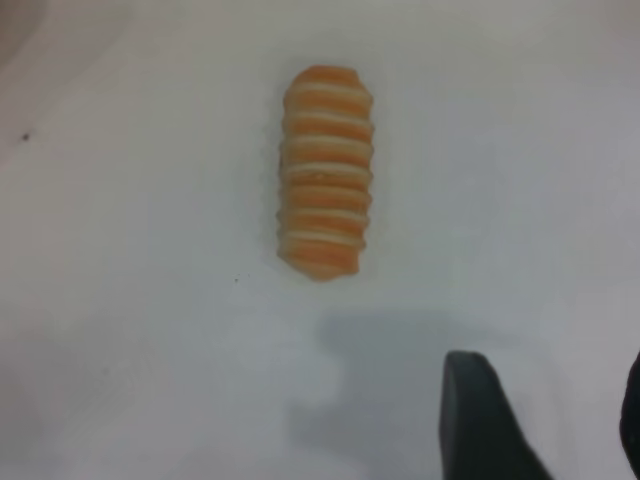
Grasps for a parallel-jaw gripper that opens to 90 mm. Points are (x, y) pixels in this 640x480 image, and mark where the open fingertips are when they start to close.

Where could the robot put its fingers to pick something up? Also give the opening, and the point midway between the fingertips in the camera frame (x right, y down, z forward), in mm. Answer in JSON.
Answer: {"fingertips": [[263, 173], [385, 178]], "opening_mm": 85, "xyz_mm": [7, -48, 424]}

